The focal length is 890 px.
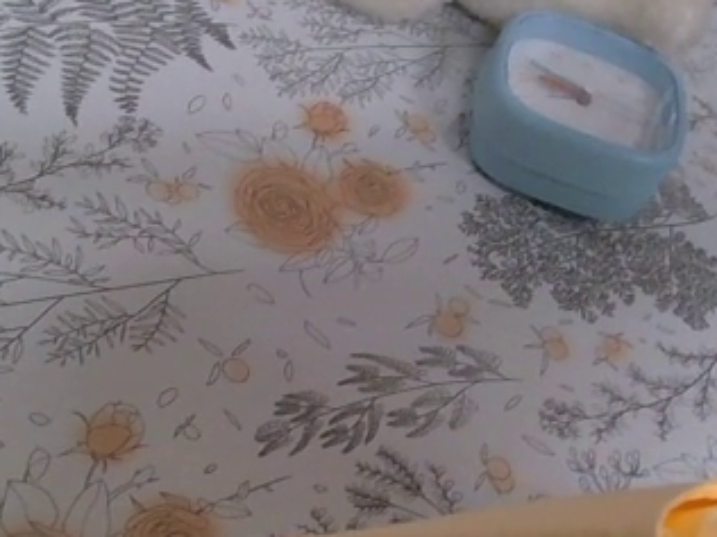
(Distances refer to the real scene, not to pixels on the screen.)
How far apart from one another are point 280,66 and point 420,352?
14.7cm

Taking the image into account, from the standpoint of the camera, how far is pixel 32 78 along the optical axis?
33.8 cm

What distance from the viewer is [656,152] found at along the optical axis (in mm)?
374

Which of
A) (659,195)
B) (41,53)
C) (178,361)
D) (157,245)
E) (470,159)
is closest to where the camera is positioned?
(178,361)

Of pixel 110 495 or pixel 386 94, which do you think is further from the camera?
pixel 386 94

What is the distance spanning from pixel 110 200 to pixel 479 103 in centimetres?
16.7

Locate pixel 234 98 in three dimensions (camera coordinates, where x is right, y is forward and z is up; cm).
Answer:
(-5.1, 37.2, 6.9)

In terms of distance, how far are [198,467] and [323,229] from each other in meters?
0.114

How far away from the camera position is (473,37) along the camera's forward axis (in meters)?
0.462

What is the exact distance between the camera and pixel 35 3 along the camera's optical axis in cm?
36.2

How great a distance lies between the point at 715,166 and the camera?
0.477 meters

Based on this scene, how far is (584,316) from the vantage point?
1.227 ft

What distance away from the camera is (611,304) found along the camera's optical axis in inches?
15.11

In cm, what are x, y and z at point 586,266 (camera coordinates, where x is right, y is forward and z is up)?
(10.1, 39.2, 0.1)

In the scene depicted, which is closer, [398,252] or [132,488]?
[132,488]

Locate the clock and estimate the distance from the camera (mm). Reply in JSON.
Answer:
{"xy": [579, 109], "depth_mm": 400}

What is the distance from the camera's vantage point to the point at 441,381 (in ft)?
1.067

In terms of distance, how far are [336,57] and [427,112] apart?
0.048 metres
